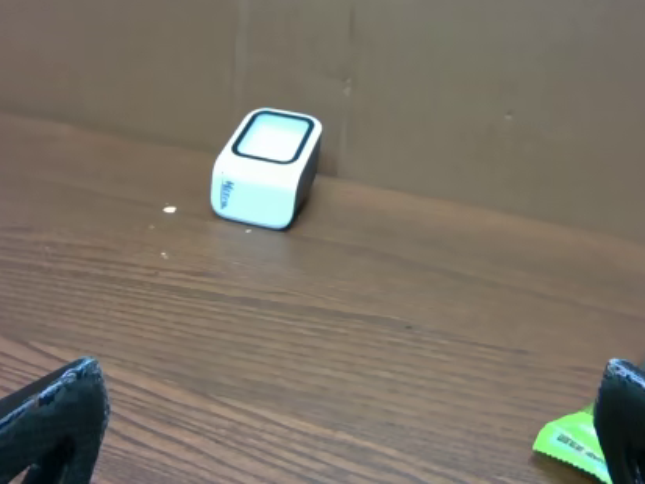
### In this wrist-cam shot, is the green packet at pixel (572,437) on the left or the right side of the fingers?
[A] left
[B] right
B

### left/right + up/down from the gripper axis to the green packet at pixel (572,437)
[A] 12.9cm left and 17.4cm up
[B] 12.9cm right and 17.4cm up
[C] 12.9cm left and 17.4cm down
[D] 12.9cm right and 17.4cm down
D

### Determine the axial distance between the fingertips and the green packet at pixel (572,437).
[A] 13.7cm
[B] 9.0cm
A

